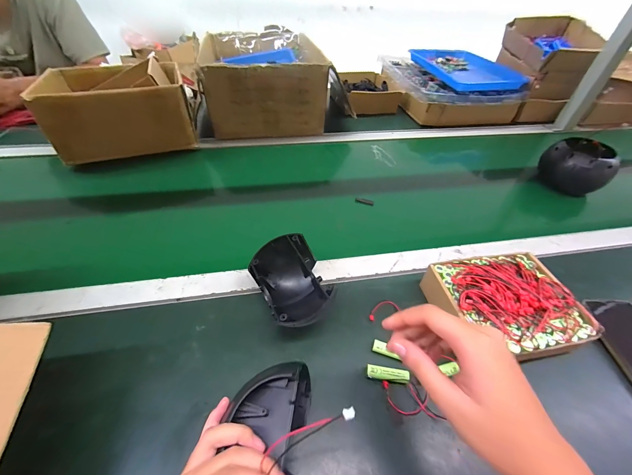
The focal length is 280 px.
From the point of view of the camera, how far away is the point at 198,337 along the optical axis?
0.367m

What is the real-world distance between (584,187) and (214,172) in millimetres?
882

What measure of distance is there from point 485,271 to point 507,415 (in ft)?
0.787

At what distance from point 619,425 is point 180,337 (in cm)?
55.7

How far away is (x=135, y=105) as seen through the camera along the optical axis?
23.29 inches

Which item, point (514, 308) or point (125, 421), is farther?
point (514, 308)

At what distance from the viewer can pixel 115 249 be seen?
0.592m

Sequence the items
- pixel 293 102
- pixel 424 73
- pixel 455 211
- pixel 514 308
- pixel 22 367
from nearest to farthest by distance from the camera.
pixel 22 367 < pixel 514 308 < pixel 293 102 < pixel 455 211 < pixel 424 73

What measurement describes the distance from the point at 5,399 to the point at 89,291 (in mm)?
203

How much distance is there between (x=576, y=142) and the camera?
2.017 feet

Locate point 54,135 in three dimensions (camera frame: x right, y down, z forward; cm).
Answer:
(-53.0, -20.7, 56.0)

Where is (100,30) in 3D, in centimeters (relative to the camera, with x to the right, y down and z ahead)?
(-124.4, -119.0, 159.3)

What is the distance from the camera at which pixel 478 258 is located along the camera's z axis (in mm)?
407

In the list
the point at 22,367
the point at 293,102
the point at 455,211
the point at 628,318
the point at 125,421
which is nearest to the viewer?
the point at 22,367

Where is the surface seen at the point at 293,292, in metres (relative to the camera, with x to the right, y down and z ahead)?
(-0.033, 0.078, 0.396)

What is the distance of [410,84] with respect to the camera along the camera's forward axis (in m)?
0.813

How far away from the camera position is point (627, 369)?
13.79 inches

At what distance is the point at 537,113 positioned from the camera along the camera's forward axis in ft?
2.759

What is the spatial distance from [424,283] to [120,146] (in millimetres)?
714

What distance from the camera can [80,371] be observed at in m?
0.315

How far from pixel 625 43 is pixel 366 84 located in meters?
0.655

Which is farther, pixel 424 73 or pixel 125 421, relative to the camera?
pixel 424 73

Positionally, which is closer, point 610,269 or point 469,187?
point 610,269
